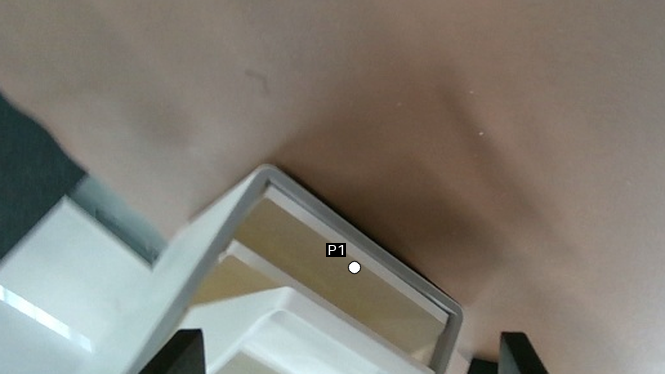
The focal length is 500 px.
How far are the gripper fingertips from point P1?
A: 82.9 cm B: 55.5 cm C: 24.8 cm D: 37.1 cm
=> D
